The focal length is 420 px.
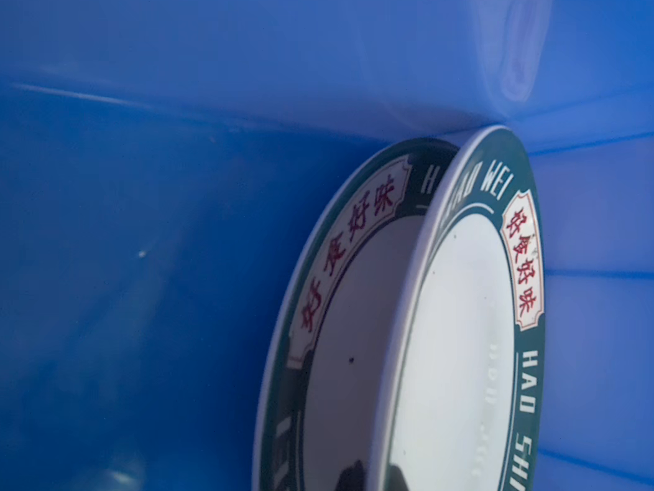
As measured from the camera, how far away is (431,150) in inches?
5.13

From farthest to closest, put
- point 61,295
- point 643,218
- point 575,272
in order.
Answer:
point 575,272, point 643,218, point 61,295

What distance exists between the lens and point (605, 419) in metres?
0.196

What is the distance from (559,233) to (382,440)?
172 mm

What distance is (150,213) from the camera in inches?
3.75

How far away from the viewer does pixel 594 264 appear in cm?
19.5

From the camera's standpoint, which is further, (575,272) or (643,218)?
(575,272)

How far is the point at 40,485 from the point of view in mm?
85

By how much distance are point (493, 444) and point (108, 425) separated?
163 mm

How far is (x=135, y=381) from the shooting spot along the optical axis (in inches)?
3.76

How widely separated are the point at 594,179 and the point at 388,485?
0.586ft

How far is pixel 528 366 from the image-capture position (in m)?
0.198

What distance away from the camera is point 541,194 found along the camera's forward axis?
0.208 m

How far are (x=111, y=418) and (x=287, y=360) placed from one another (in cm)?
3.7

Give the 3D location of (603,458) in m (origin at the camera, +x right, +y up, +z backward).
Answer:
(0.141, -0.101, -0.197)

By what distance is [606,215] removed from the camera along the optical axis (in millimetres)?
189

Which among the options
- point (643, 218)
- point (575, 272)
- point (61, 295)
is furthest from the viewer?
point (575, 272)

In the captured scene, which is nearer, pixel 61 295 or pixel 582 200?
pixel 61 295

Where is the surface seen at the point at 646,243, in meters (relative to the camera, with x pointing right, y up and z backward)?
(0.150, 0.001, -0.179)

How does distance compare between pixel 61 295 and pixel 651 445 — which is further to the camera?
pixel 651 445

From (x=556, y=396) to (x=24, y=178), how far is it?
0.237 meters

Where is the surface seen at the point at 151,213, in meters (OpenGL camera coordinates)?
(-0.037, 0.006, -0.096)

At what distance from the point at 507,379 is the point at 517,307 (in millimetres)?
33
